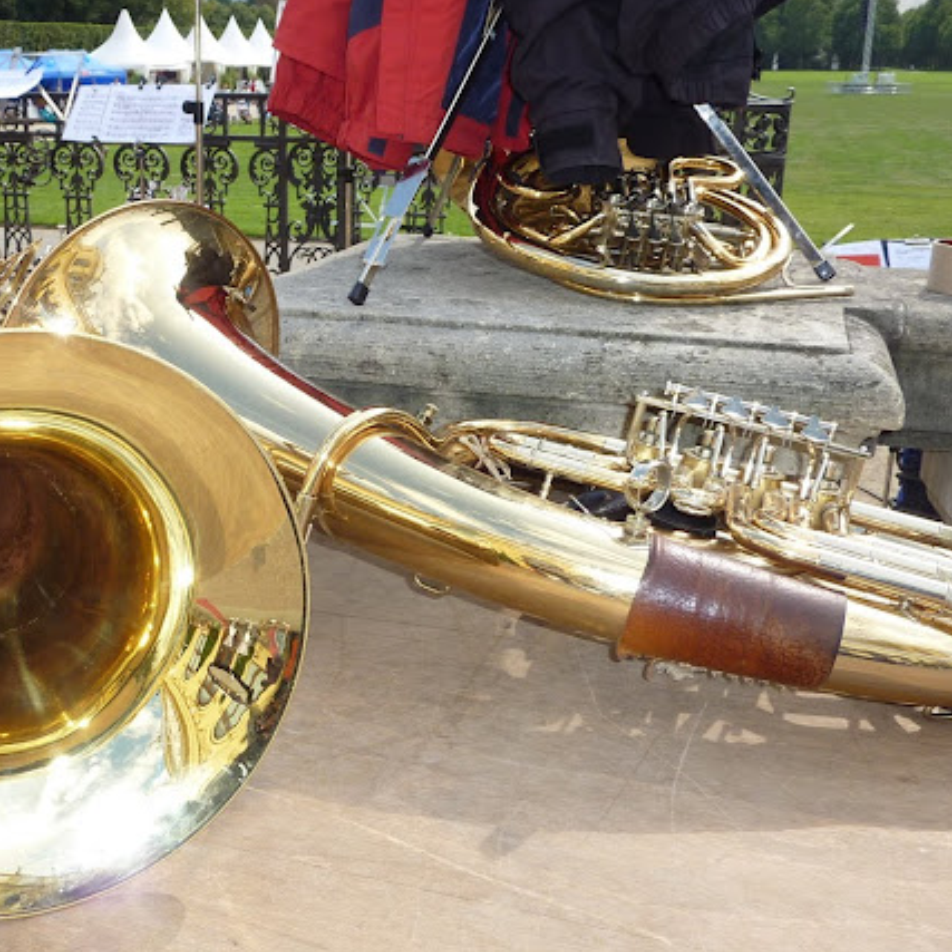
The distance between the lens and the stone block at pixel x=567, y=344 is 174.1 centimetres.
